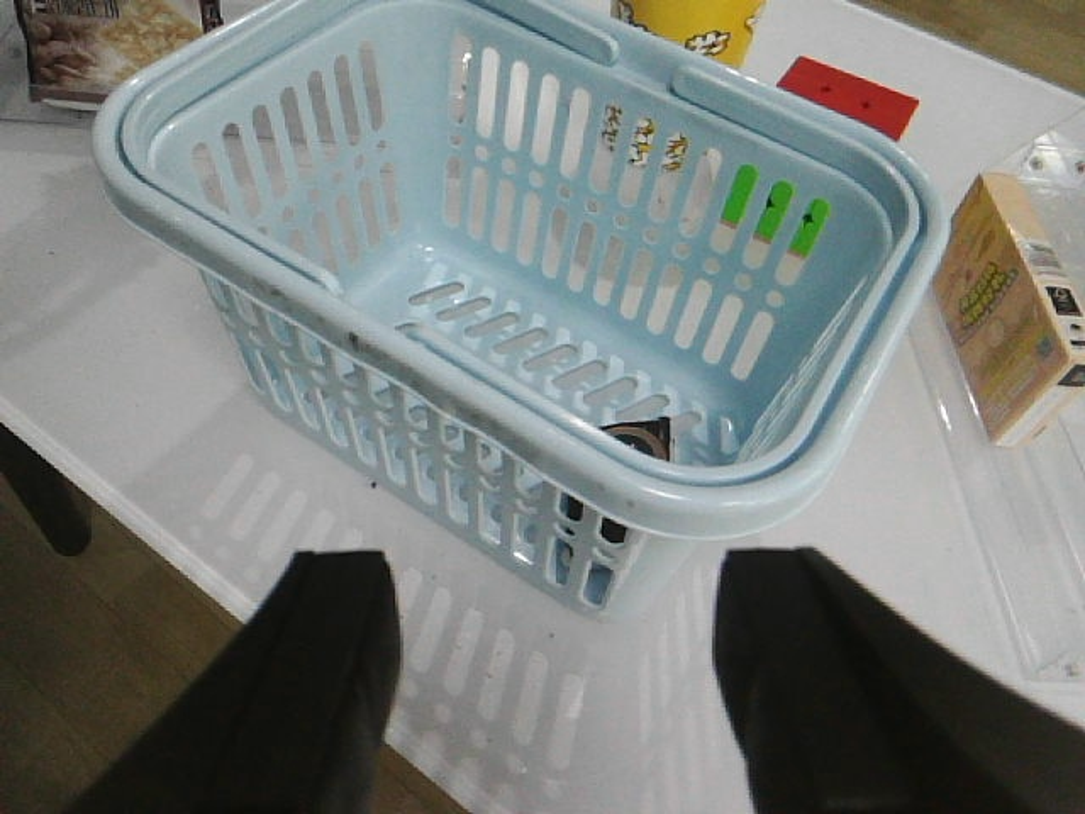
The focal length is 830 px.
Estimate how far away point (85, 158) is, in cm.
59.0
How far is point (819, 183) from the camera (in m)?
0.38
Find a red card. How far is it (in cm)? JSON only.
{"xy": [848, 94], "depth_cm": 56.2}
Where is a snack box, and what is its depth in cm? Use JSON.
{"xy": [1009, 306], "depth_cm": 49.2}
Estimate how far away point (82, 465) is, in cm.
44.7
